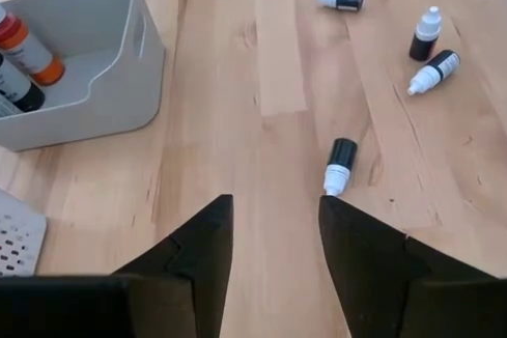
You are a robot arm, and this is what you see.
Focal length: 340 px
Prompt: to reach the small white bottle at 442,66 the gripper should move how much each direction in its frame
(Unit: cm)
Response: 14.8 right, then 3.0 up, then 18.3 forward

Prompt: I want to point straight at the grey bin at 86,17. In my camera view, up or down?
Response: up

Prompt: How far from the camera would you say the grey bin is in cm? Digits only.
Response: 35.8

